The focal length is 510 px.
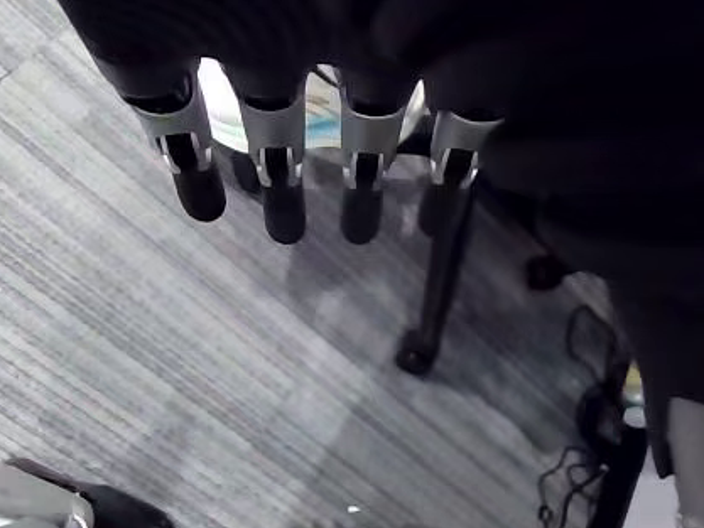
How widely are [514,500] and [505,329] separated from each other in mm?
244

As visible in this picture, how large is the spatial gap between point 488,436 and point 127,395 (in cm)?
46.3

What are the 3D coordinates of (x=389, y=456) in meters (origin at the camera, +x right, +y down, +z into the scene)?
(0.047, 0.245, 0.624)

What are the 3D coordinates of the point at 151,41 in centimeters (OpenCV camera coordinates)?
(-2.3, -2.6, 6.4)

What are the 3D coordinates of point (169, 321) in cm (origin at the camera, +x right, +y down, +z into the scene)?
(-20.2, 6.5, 57.6)

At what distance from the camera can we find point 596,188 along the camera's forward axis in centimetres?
4.9

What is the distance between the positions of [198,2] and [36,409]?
0.567m

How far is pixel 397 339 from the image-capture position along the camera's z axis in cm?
67.2

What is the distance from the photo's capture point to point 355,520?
23.07 inches

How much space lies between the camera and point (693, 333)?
4.4 centimetres

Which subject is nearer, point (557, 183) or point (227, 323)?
point (557, 183)

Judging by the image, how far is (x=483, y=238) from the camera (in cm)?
78.0

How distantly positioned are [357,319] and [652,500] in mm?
522

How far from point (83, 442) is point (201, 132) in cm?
49.8

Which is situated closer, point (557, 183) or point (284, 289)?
point (557, 183)

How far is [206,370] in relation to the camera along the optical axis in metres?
0.574

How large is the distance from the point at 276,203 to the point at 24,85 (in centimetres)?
56.9

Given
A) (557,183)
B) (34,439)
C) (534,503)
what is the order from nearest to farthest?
(557,183)
(34,439)
(534,503)

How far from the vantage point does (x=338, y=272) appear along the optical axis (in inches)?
26.27

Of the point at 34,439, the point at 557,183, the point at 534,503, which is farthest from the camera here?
the point at 534,503

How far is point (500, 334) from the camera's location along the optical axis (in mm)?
744

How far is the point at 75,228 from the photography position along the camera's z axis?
1.870 ft

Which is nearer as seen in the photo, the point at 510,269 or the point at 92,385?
the point at 92,385
